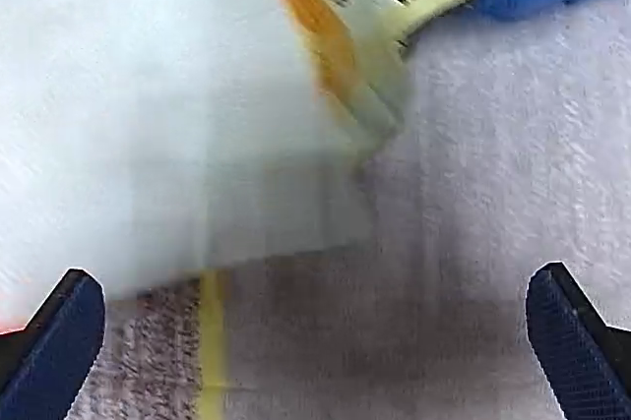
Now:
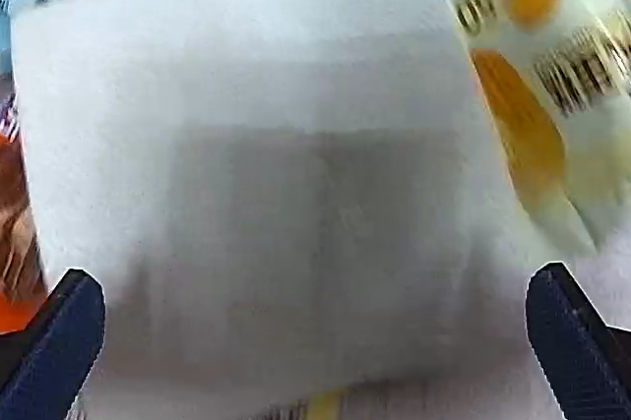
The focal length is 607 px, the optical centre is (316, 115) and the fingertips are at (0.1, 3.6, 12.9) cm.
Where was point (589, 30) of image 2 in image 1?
out of view
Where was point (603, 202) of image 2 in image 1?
[392, 81]
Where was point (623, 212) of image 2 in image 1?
[410, 87]
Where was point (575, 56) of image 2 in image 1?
out of view
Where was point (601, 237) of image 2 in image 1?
[402, 114]
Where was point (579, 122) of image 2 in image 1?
[353, 10]
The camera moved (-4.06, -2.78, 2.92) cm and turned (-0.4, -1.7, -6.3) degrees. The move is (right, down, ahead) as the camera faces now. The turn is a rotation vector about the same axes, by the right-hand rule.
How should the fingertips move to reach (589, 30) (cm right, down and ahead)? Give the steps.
Same point in image 1: out of view, so can't triangulate
Depth ≈ 11.4 cm
Right of the camera ≈ 5.6 cm
Down from the camera ≈ -1.7 cm
Offset = (right, down, depth) - fingertips = (5.6, -1.7, 11.4) - (0.1, 3.6, 12.9) = (5.5, -5.3, -1.5) cm
Between the fingers? no
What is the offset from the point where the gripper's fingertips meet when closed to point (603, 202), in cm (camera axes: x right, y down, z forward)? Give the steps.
Same point in image 1: (392, 81)
Lens distortion: too large to triangulate
Depth ≈ 12.5 cm
Right of the camera ≈ 6.5 cm
Down from the camera ≈ 1.9 cm
Offset = (right, down, depth) - fingertips = (6.5, 1.9, 12.5) - (0.1, 3.6, 12.9) = (6.4, -1.7, -0.4) cm
Between the fingers? no
